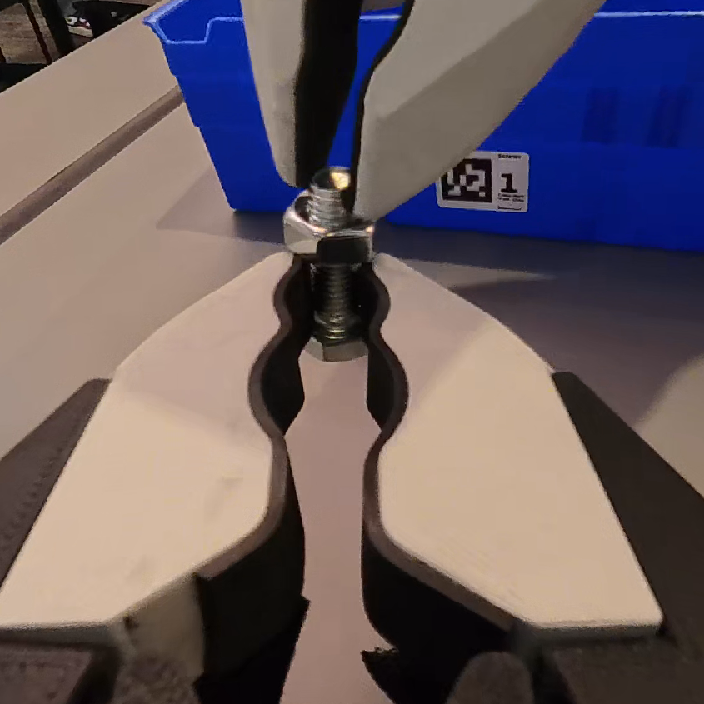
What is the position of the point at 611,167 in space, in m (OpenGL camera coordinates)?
(0.102, 0.075, -0.262)

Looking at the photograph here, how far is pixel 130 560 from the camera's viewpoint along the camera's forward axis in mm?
71

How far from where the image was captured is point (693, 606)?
0.068m

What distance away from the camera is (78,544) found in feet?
0.238

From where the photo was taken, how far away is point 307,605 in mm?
195

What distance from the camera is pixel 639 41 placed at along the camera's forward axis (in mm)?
221

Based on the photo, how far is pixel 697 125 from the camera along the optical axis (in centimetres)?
23.8

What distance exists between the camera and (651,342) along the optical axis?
0.826 ft

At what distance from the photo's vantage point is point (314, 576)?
201 millimetres

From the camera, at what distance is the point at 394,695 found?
0.176m
